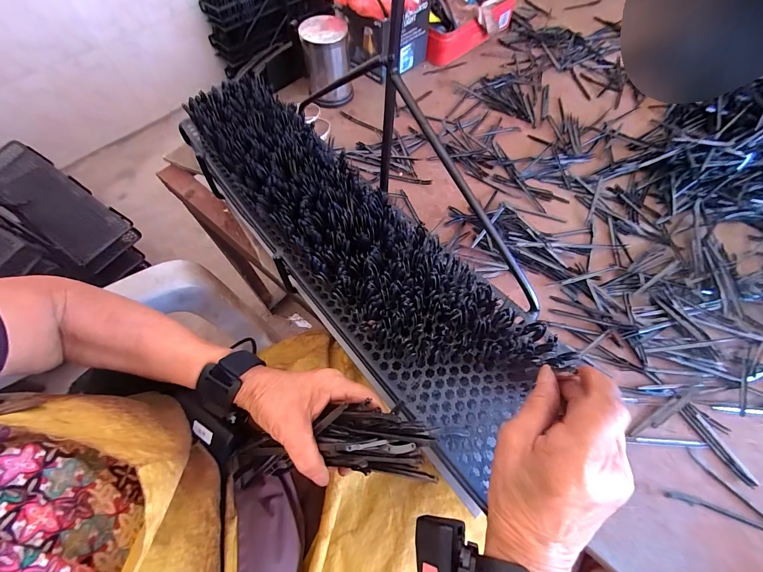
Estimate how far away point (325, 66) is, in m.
0.552
